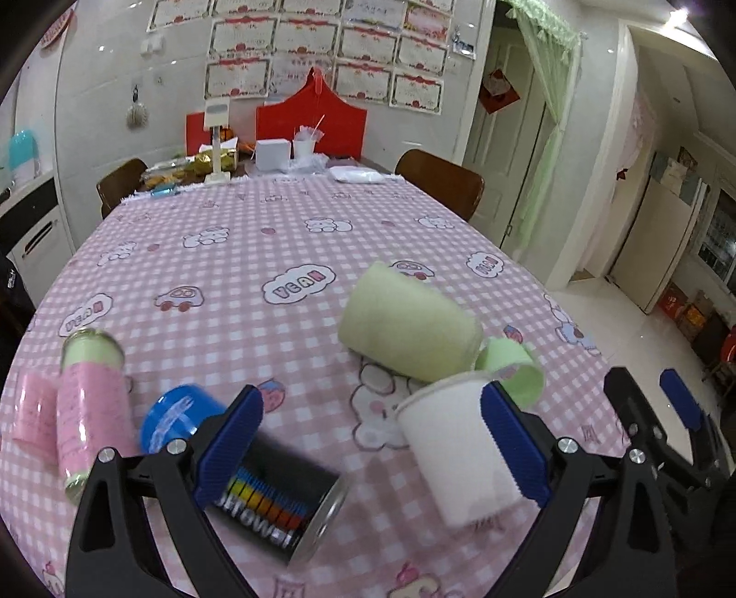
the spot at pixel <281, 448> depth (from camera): 13.0cm.
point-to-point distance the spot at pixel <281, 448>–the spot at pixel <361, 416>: 9.1cm.
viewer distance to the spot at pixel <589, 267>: 240.2cm.
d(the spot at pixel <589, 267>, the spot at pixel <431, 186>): 269.5cm.
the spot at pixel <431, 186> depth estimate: 85.0cm.
